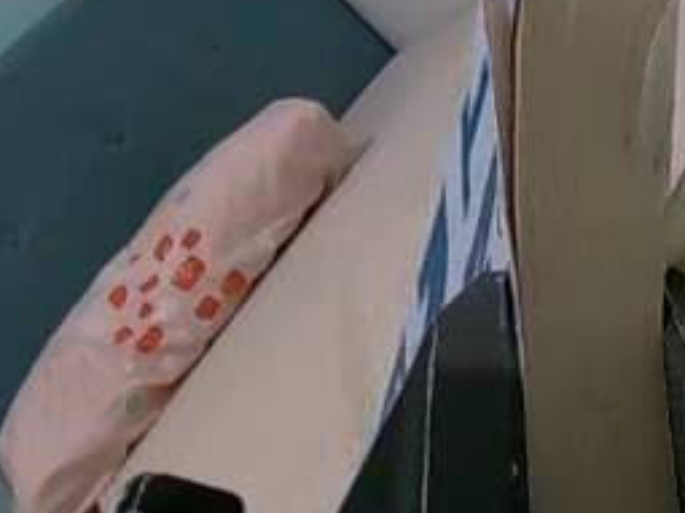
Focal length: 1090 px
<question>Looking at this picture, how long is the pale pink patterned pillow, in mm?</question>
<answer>At its longest, the pale pink patterned pillow measures roughly 541 mm.</answer>
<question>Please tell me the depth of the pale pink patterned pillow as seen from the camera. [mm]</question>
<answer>The distance from the camera to the pale pink patterned pillow is 1169 mm.</answer>
